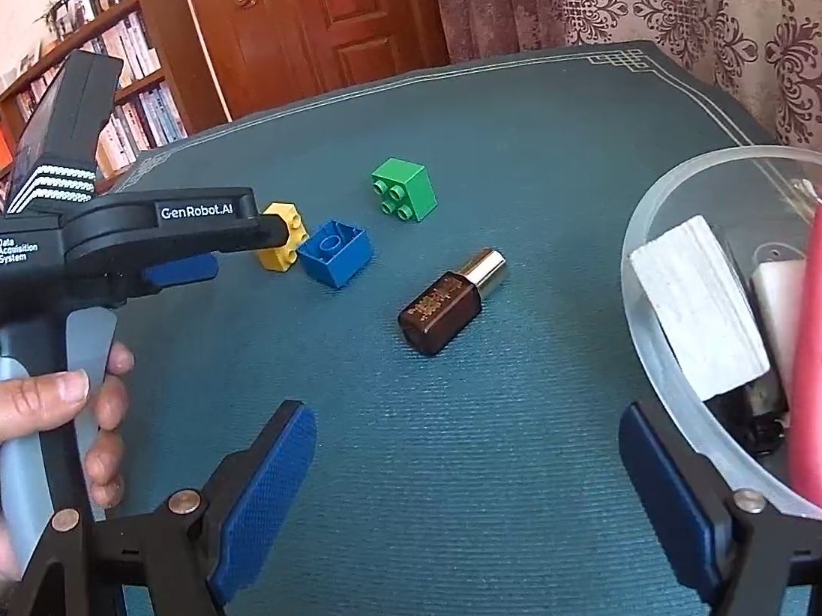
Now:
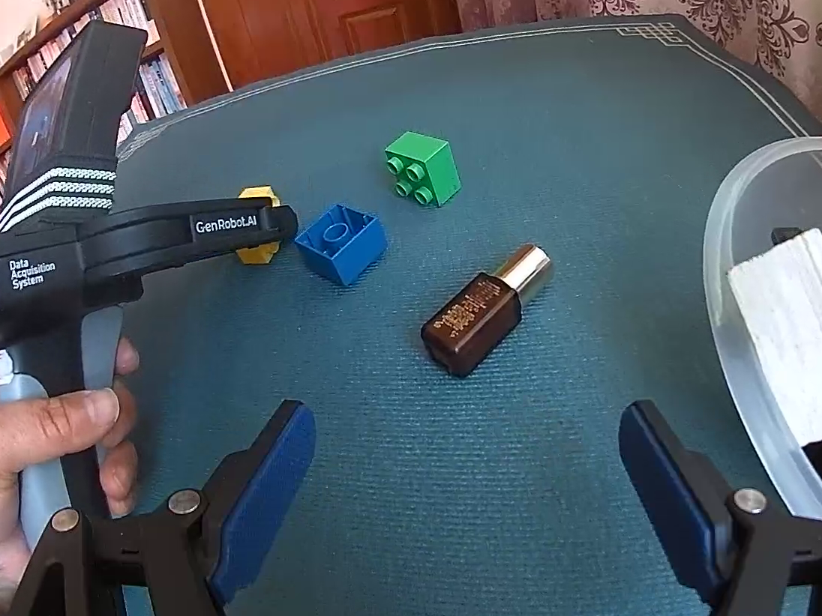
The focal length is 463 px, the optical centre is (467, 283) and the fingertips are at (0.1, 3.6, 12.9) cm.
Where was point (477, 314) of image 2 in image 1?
[442, 303]
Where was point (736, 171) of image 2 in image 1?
[667, 176]
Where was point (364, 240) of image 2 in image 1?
[353, 249]
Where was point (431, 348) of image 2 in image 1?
[406, 331]
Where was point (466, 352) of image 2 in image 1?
[434, 333]
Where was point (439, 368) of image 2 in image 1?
[413, 349]
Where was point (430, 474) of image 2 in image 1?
[404, 436]
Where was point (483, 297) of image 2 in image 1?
[448, 289]
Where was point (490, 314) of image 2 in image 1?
[453, 302]
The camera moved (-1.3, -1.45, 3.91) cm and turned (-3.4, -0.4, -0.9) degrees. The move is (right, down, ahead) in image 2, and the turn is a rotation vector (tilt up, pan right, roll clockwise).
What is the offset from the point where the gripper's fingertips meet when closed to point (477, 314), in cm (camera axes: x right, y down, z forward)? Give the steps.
Same point in image 1: (442, 303)
Lens distortion: small
Corrected for the turn = (442, 303) rotated by (3.4, 0.4, 0.9) degrees = (445, 275)
Shift in y = 275 − 314 = -39 px
Pixels from centre = 275 − 283 = -8 px
Depth = (focal length × move down − pixels from centre × move ahead) ÷ shift = (463 × (-1.45) − (-8) × 3.91) ÷ (-39) = (-671.35 − (-31.28)) ÷ (-39) = -640.07 ÷ (-39) = 16.4 cm
Right of the camera = (x − centre x) × depth ÷ focal length = (477 − 467) × 16.4 ÷ 463 = 0.4 cm
Down from the camera = (y − centre y) × depth ÷ focal length = (314 − 283) × 16.4 ÷ 463 = 1.1 cm
From the fingertips = (right, down, depth) − fingertips = (0.4, 1.1, 16.4) − (0.1, 3.6, 12.9) = (0.3, -2.5, 3.5) cm
Between the fingers? no
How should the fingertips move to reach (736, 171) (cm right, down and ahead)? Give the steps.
Same point in image 1: (667, 176)
Lens distortion: too large to triangulate
Estimated depth ≈ 16.2 cm
Right of the camera ≈ 11.0 cm
Down from the camera ≈ -4.6 cm
From the fingertips = (right, down, depth) − fingertips = (11.0, -4.6, 16.2) − (0.1, 3.6, 12.9) = (10.9, -8.2, 3.3) cm
Between the fingers? no
